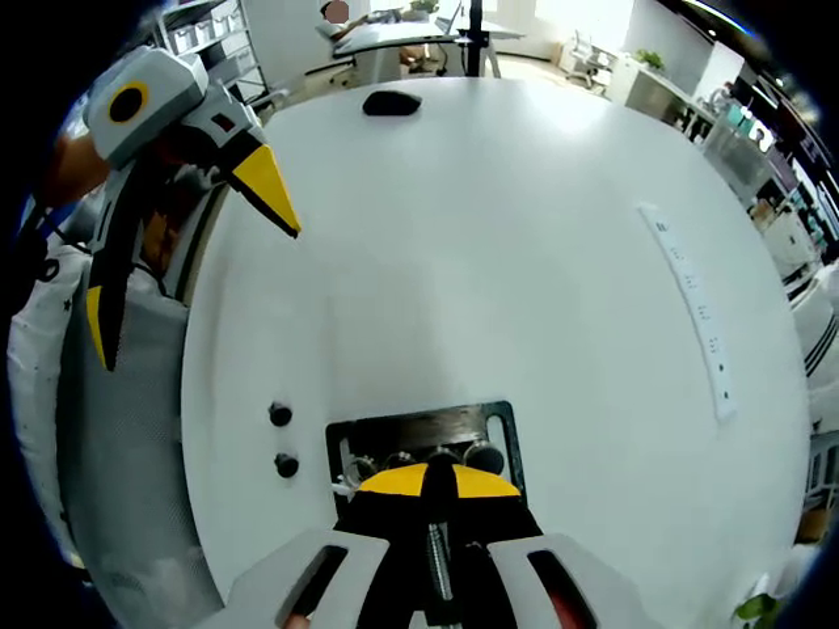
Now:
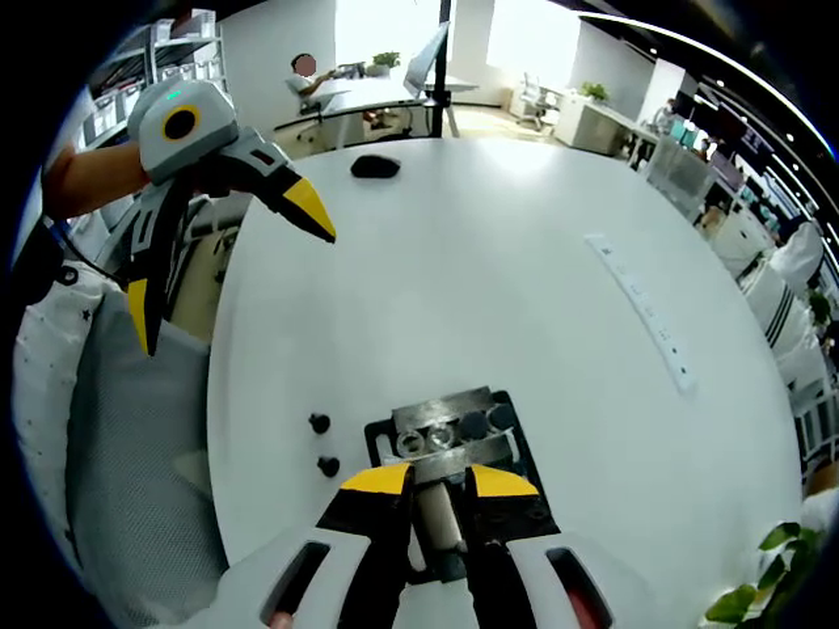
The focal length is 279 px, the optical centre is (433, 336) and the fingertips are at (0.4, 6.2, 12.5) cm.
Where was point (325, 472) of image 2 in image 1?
[280, 471]
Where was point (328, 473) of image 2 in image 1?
[283, 474]
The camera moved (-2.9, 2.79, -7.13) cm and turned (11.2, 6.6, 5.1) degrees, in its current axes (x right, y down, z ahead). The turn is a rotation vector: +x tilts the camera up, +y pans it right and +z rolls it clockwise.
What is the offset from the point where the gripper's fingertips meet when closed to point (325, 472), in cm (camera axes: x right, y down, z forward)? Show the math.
Match in image 1: (280, 471)
Lens distortion: too large to triangulate
Depth: about 20.1 cm
Right of the camera: about -9.0 cm
Down from the camera: about 11.3 cm
From the fingertips = (right, down, depth) - fingertips = (-9.0, 11.3, 20.1) - (0.4, 6.2, 12.5) = (-9.4, 5.1, 7.6) cm
Would closing now pinch that exact spot? no
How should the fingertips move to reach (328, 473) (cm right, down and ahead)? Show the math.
Match in image 1: (283, 474)
Lens distortion: too large to triangulate
Depth: about 20.2 cm
Right of the camera: about -8.8 cm
Down from the camera: about 11.5 cm
From the fingertips = (right, down, depth) - fingertips = (-8.8, 11.5, 20.2) - (0.4, 6.2, 12.5) = (-9.2, 5.3, 7.7) cm
Would closing now pinch that exact spot? no
